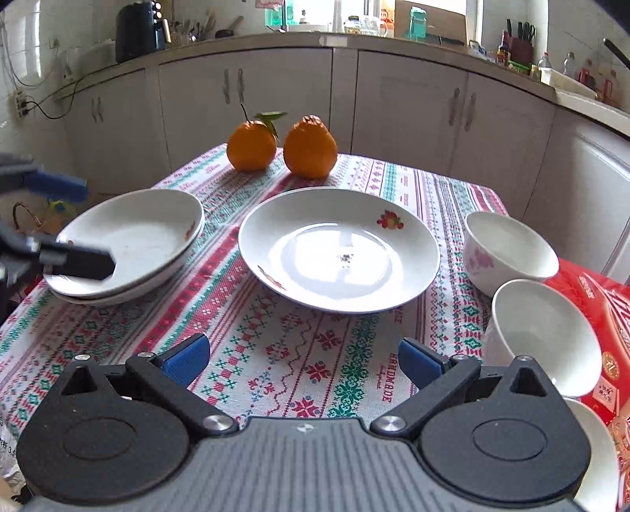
In the real scene, the single plate located at x=339, y=252 and the stacked plates located at x=130, y=244 are separated by 23.1 cm, point to point.
In the real scene, point x=80, y=365 and the desk located at x=276, y=378 are separated by 13.3 cm, point to point.
In the real scene, point x=191, y=34 and point x=144, y=331 are separated by 155.0 cm, point to point.
In the real scene, point x=489, y=336 and point x=171, y=327 are separated by 23.5 cm, point to point.
In the real scene, point x=257, y=440 and point x=318, y=409 are separated by 12.9 cm, point to point.
Looking at the single plate located at x=339, y=252 and point x=257, y=440, the one further back is the single plate located at x=339, y=252.
The distance from the camera to the stacked plates located at x=130, y=244 is 28.8 cm.
